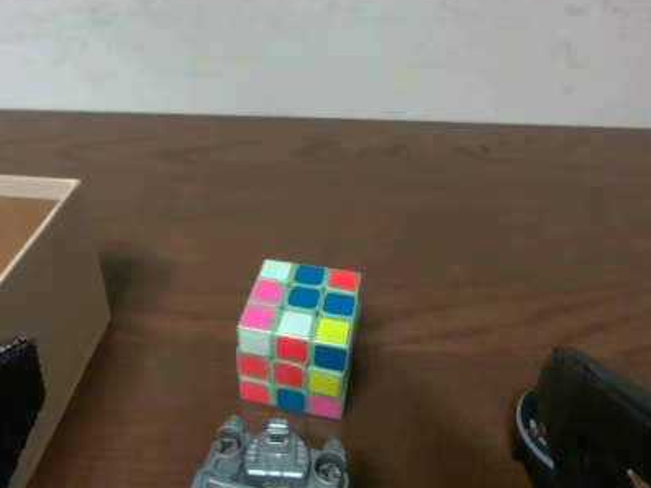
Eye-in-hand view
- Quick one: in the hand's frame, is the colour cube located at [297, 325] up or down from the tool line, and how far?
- Down by 9.6 centimetres
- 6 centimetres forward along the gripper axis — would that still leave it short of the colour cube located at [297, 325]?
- Yes
